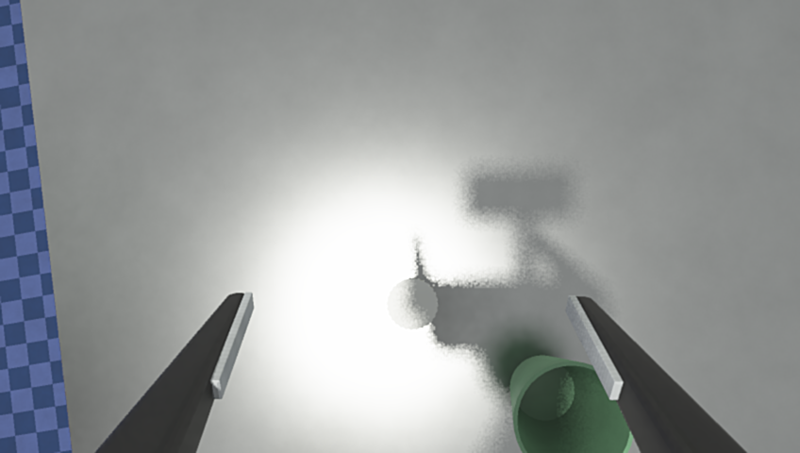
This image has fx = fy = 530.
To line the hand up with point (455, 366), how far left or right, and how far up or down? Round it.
Roughly 2 in to the right and 10 in down.

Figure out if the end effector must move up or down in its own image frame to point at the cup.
Looks like down.

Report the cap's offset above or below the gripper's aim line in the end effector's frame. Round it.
8 in down in the wrist view.

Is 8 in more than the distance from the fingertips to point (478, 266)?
no

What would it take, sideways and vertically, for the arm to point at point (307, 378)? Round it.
Translate 3 in to the left and 11 in down.

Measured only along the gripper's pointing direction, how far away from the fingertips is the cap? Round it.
About 11 in along the axis.

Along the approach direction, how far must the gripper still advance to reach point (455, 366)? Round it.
Roughly 10 in.

